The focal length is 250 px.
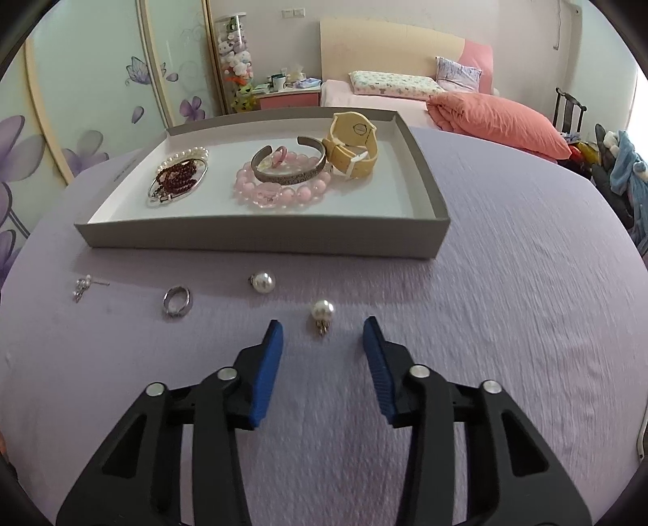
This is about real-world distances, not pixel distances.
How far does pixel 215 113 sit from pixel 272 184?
6.782 ft

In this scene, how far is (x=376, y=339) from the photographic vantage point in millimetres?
95

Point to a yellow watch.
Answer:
(354, 152)

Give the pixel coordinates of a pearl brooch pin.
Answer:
(83, 285)

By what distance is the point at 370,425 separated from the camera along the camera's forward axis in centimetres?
9.7

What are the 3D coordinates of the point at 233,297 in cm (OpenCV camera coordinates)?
(-5.5, 2.1, 14.3)

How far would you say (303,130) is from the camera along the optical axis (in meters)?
0.274

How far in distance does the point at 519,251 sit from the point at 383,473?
0.186 meters

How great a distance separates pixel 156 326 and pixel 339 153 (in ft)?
0.625

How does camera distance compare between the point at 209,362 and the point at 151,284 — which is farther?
the point at 151,284

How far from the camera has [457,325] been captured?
12.6 cm

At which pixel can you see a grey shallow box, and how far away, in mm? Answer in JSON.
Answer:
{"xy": [259, 239], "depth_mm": 150}

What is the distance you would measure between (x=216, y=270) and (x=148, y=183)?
192 mm

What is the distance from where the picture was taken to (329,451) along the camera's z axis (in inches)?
3.53

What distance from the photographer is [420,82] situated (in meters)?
1.331

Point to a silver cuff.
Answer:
(290, 172)

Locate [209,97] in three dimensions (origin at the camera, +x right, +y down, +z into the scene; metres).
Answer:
(-0.911, -1.314, 1.511)

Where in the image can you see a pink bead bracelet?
[280,192]

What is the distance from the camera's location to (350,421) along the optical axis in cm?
9.9

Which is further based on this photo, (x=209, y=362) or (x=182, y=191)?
(x=182, y=191)

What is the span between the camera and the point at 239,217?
135mm

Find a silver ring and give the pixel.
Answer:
(177, 302)
